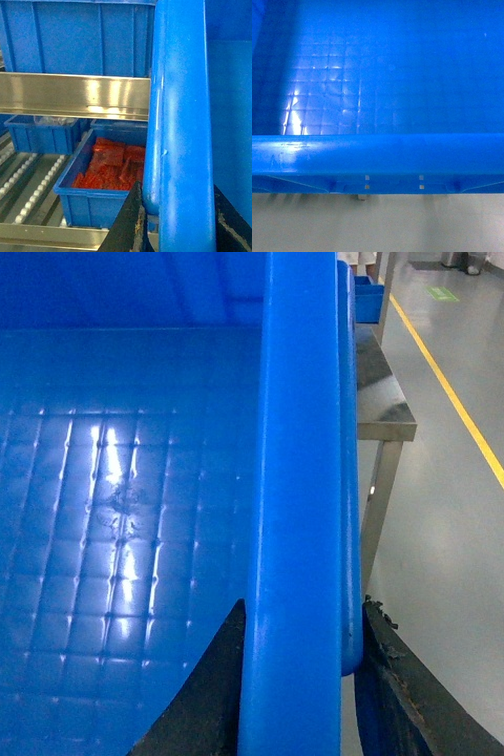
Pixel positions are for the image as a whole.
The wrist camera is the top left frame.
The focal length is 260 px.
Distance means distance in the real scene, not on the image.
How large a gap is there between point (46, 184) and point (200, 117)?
3.862ft

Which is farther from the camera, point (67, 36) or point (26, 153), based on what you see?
point (26, 153)

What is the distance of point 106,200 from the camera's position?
82.3 cm

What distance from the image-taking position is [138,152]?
3.907ft

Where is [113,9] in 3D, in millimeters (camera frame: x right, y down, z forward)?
(-23, -221, 503)

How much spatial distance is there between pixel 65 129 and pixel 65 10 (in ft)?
2.822

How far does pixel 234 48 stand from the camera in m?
0.274

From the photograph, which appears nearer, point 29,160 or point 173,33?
point 173,33

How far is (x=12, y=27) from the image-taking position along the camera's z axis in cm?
54.7

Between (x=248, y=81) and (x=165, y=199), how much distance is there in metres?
0.232

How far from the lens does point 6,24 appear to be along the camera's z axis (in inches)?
21.22

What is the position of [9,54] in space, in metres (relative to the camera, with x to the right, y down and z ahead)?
(-0.239, -0.149, 0.567)

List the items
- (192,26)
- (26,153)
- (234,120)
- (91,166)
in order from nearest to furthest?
(192,26), (234,120), (91,166), (26,153)

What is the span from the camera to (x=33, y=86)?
0.575 metres

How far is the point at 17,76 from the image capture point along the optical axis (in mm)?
567

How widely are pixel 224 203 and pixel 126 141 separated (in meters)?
1.191

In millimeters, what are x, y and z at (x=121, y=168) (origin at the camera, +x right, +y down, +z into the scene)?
(-16, 183, 1131)

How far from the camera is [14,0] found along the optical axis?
1.707 feet

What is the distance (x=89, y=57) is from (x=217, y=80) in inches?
13.94

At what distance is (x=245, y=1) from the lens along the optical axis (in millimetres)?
225

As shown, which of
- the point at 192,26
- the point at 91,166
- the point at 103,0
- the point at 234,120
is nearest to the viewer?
the point at 192,26

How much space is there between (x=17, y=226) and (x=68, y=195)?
240mm
